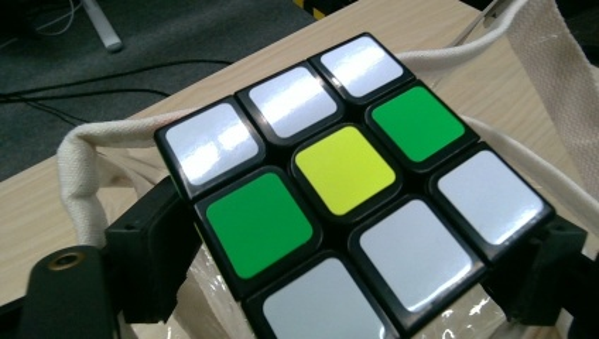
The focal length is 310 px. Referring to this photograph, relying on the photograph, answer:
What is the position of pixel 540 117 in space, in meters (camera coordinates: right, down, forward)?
(0.265, -0.056, 0.332)

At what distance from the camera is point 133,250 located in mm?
64

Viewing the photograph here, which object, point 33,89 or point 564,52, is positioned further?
point 33,89

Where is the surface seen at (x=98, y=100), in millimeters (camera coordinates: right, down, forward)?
(-824, -280, 1251)

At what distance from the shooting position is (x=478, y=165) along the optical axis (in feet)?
0.22

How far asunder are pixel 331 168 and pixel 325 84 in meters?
0.03

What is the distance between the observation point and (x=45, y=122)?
3.903 ft

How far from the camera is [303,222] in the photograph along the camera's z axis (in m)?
0.06

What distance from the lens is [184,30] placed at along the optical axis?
4.915 feet

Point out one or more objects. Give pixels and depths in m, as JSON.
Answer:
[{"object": "puzzle cube", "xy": [349, 191], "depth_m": 0.065}, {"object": "cream handle strap", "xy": [76, 157], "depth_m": 0.084}]

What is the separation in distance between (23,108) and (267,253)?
64.23 inches

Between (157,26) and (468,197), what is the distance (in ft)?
5.85

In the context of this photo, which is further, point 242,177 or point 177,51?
point 177,51

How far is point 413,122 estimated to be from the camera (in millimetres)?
73

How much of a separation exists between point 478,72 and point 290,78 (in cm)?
37.7

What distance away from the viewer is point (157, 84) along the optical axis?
1.30m

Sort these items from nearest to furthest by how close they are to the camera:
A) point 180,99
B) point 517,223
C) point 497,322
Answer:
point 517,223 → point 497,322 → point 180,99

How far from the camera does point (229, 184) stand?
2.66 inches
